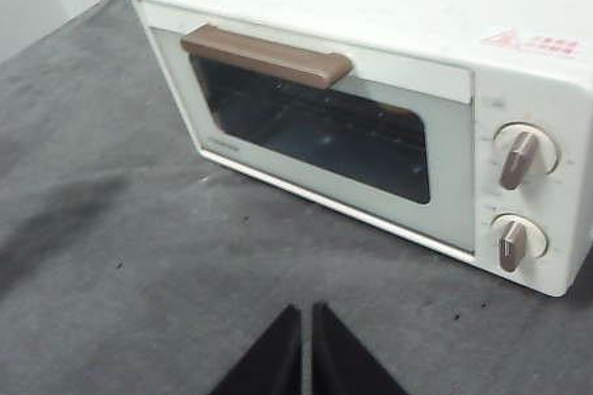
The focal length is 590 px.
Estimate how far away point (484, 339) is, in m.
0.423
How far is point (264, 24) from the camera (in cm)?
40.2
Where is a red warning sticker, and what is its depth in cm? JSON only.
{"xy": [507, 38], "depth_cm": 32.9}
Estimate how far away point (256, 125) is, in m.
0.602
